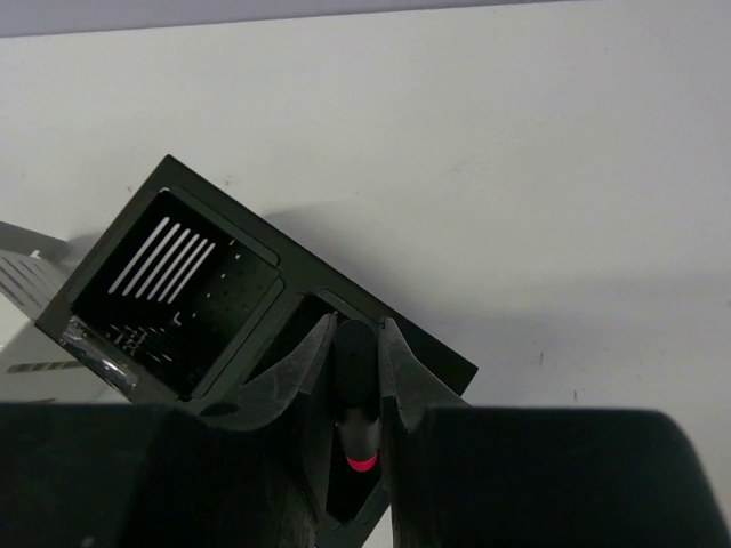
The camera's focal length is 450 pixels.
* **the spot at column 483, row 375 range from camera:** 33 centimeters.
* **viewer distance to the spot at column 323, row 179:** 36 centimeters.
* **Euclidean distance the spot at column 522, row 231 to the spot at column 55, row 364:** 33 centimeters.
* **camera depth of the spot at column 687, row 87:** 37 centimeters.
* **closer to camera (the spot at column 522, row 231 vs the spot at column 55, row 364):** The spot at column 55, row 364.
* **the spot at column 456, row 175 camera depth:** 36 centimeters.
